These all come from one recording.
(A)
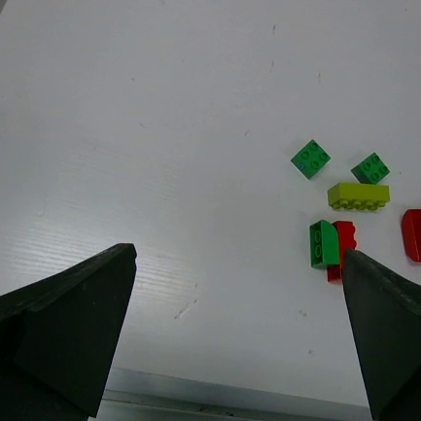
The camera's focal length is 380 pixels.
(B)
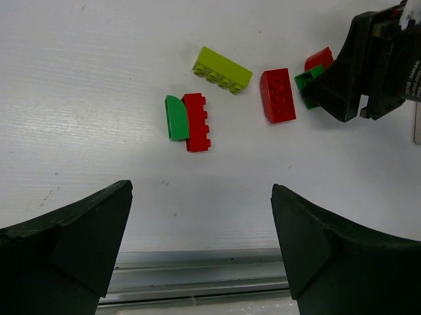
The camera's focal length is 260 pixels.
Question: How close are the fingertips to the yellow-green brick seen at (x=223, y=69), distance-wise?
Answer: Approximately 17.9 cm.

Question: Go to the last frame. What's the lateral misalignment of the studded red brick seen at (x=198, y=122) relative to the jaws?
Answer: 0.8 cm to the left.

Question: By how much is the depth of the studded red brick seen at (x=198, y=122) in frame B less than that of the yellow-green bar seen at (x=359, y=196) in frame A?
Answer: 14.7 cm.

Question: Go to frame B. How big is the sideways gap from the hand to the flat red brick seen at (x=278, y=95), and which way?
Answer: 8.8 cm to the right.

